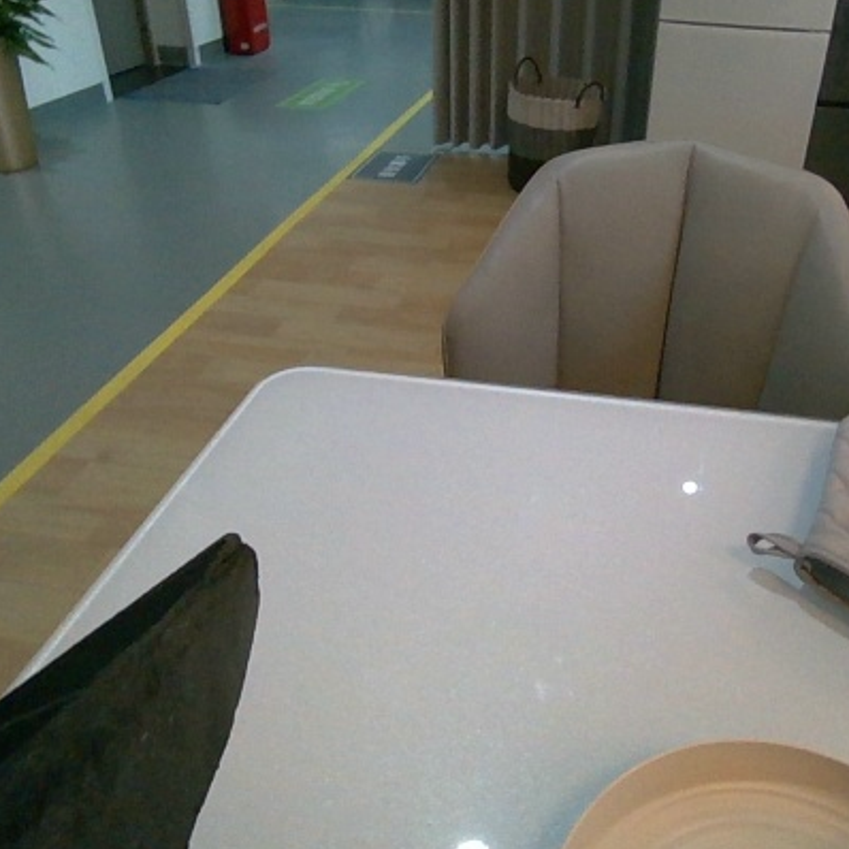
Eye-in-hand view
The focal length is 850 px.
measured fingertip distance to the plate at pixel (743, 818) ... 39.9 cm
